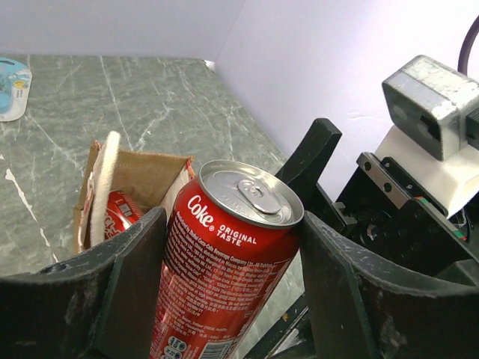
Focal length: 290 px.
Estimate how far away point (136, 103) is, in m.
0.658
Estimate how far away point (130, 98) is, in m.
0.659
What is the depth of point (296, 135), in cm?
83.8
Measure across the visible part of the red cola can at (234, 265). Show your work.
True size: about 5.2 cm
Endpoints: (164, 256), (284, 272)
Size in the image = sqrt((284 - 164)^2 + (272 - 256)^2) = 121 px
